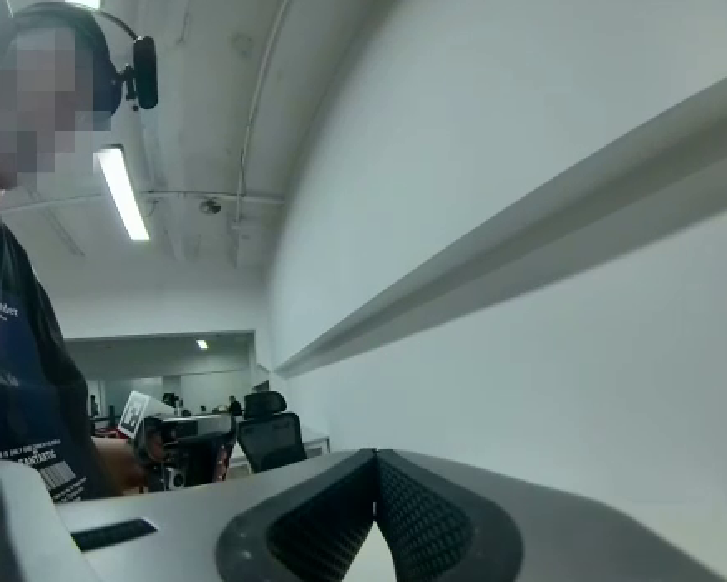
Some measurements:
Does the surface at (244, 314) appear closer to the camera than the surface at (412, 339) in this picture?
no
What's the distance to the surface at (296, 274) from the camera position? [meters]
approximately 2.00 m
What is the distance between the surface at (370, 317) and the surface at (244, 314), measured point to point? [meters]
approximately 2.86 m
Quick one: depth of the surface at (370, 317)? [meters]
approximately 1.29 m
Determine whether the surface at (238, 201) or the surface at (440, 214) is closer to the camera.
the surface at (440, 214)
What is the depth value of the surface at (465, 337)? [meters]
approximately 0.77 m
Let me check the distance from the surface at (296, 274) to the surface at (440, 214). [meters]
approximately 1.53 m
